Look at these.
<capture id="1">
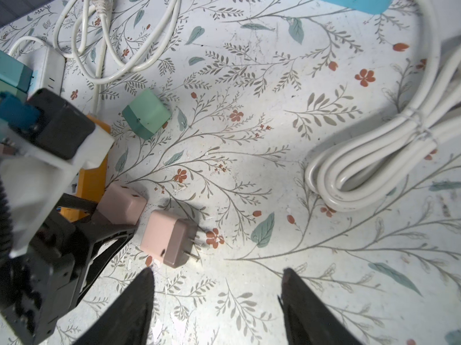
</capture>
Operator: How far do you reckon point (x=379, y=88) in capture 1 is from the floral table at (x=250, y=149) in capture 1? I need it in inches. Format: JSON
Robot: {"result_in": 5.2}
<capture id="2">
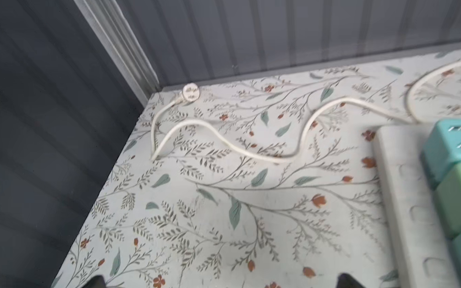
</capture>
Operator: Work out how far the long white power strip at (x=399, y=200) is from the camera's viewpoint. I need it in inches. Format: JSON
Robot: {"result_in": 8.4}
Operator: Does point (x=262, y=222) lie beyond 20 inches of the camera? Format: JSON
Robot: {"result": false}
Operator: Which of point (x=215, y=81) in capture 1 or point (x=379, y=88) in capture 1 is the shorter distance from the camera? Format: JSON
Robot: {"result": "point (x=379, y=88) in capture 1"}
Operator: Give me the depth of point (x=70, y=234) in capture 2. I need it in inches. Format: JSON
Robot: {"result_in": 13.8}
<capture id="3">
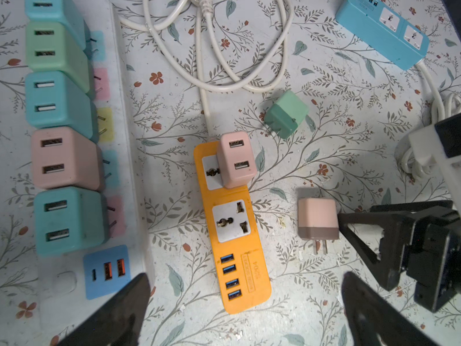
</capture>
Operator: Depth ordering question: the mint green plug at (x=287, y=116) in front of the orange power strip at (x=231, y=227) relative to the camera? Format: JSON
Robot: {"result": false}
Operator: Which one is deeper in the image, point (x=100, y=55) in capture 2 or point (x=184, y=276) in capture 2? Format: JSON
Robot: {"result": "point (x=100, y=55) in capture 2"}
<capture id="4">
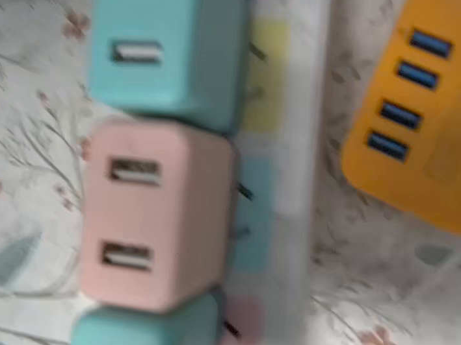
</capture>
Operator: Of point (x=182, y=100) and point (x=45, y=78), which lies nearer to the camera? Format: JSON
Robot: {"result": "point (x=182, y=100)"}
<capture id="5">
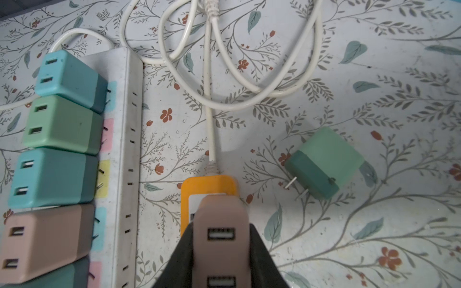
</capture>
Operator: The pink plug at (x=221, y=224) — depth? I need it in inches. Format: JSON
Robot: {"result_in": 3.0}
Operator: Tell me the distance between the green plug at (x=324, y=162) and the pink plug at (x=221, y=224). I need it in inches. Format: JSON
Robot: {"result_in": 4.0}
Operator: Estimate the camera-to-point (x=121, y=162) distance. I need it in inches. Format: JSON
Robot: {"result_in": 6.4}
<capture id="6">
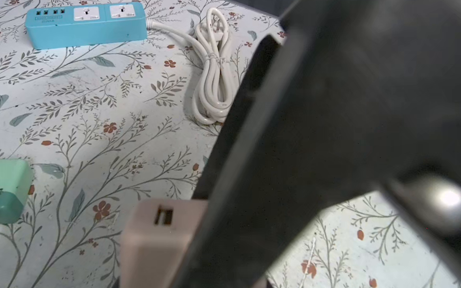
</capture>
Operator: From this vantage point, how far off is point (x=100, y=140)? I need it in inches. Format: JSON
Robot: {"result_in": 10.2}
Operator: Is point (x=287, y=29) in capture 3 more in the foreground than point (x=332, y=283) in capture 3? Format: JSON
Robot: {"result": false}
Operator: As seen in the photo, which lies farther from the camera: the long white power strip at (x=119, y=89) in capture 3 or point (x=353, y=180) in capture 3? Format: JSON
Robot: {"result": "point (x=353, y=180) in capture 3"}
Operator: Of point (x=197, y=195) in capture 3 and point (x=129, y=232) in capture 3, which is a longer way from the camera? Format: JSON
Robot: {"result": "point (x=197, y=195) in capture 3"}
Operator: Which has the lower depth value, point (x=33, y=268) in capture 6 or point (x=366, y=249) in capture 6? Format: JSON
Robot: {"result": "point (x=33, y=268) in capture 6"}
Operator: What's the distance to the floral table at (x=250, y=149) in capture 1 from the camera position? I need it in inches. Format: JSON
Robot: {"result_in": 8.3}
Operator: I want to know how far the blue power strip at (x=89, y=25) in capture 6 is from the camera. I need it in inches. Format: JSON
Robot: {"result_in": 13.1}
